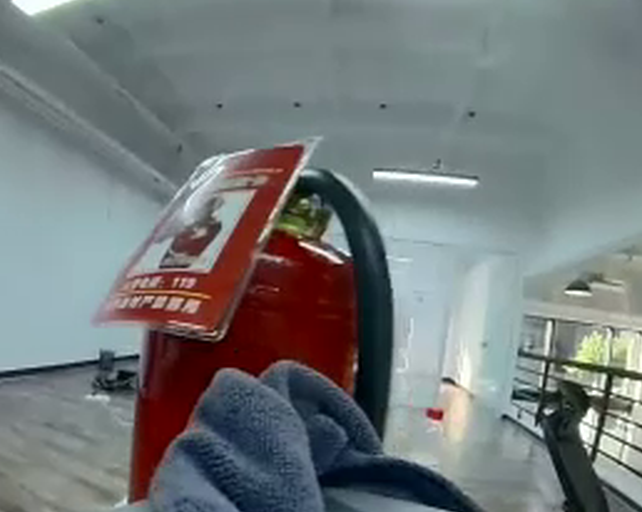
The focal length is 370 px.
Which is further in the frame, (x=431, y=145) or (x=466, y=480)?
(x=431, y=145)

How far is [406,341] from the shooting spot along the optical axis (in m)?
5.30

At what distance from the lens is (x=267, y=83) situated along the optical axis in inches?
173.09

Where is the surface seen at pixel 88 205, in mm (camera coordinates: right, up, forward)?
(-2893, 707, 4211)

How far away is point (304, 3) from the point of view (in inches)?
123.38

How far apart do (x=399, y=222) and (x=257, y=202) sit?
5596 millimetres

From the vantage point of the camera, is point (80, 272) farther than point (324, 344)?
Yes

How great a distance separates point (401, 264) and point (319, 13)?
347.2 cm

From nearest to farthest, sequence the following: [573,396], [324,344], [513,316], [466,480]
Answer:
[324,344]
[573,396]
[466,480]
[513,316]

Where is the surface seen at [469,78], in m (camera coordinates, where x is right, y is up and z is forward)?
(1.591, 1.899, 3.836)

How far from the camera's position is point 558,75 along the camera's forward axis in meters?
3.37

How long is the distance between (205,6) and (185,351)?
3961mm

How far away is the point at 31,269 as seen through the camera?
11.104 feet

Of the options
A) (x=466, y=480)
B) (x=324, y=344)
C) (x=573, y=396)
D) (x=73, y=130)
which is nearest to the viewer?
(x=324, y=344)

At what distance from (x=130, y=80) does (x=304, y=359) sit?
5403 millimetres

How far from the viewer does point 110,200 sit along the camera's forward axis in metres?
4.61

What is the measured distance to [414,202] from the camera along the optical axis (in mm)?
5636

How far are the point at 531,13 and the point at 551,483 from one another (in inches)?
152.16

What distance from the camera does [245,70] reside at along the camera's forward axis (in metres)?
4.17

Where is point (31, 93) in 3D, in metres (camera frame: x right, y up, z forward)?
(-2.653, 1.632, 2.841)

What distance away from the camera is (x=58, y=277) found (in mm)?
3772

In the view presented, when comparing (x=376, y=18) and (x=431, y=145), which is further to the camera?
(x=431, y=145)

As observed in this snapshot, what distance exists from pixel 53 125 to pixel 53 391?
9.522 ft
